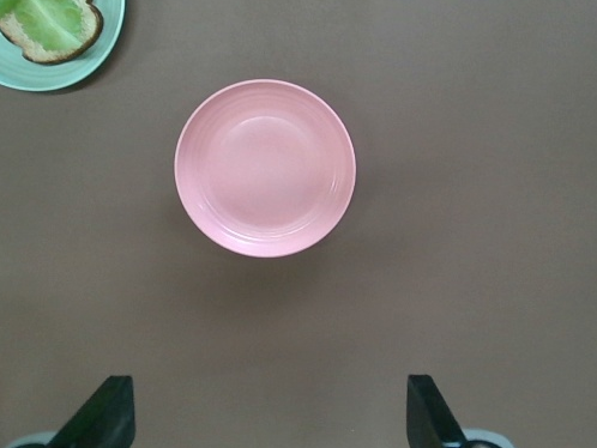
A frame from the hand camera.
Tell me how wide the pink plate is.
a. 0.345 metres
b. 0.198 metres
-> b.
